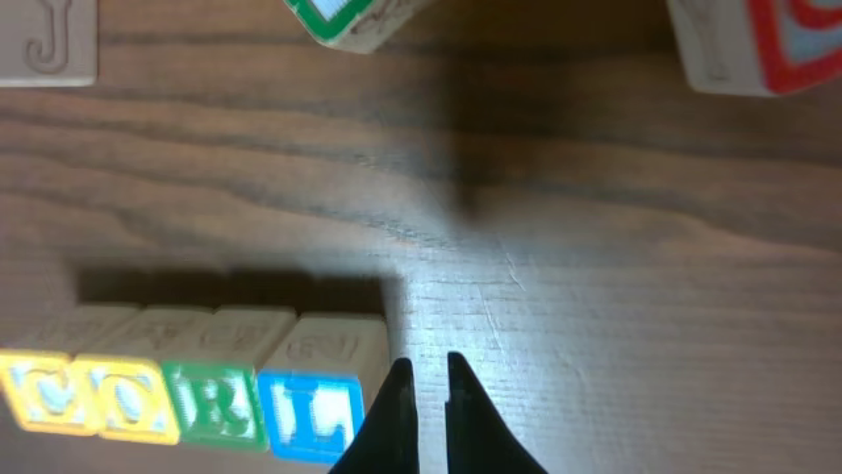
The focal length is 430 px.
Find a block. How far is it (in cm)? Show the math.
Location: (215, 357)
Edges: (212, 445), (234, 308)
Apparent size = √((234 - 212)² + (445 - 308)²) = 139 px
Actual size ≈ 4.2 cm
Distance = focal length · actual size / apparent size = 430 · 4.2 / 139 = 13.0 cm
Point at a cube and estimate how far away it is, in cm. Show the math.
Location: (50, 402)
Edges: (69, 314), (69, 433)
Apparent size = 433 - 314 = 119 px
Actual size ≈ 3.9 cm
Distance = focal length · actual size / apparent size = 430 · 3.9 / 119 = 14.1 cm
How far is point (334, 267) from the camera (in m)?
0.135
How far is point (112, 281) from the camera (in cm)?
15.2
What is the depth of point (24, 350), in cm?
13.1
